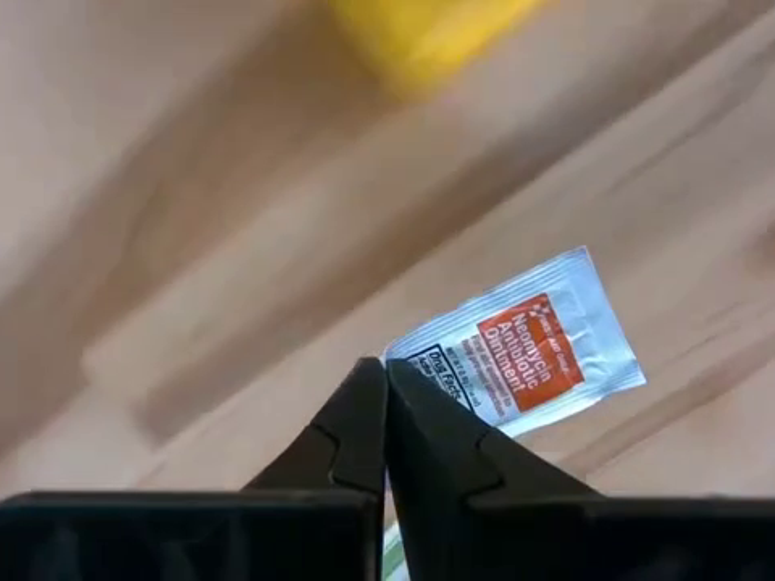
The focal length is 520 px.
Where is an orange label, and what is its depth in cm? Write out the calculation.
Pixel: (523, 333)
Opposite edges: (511, 309), (554, 398)
Apparent span = sqrt((554 - 511)^2 + (398 - 309)^2) = 99 px
Real span ≈ 3.5 cm
Depth = focal length * real span / apparent span = 520 * 3.5 / 99 = 18.4 cm
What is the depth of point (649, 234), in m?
0.169
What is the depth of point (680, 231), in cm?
16.9
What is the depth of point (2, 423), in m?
0.191
